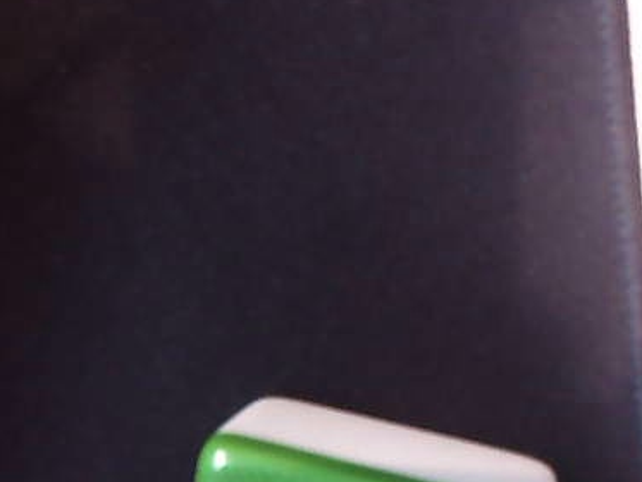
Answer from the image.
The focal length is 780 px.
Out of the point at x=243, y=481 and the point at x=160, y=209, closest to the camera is the point at x=243, y=481.
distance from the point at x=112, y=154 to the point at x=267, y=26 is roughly 1.2 in
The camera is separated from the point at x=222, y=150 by 4.6 in.
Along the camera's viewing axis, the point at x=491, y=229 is 4.2 in out.
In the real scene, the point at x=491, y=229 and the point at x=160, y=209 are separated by 1.9 in, point to point.
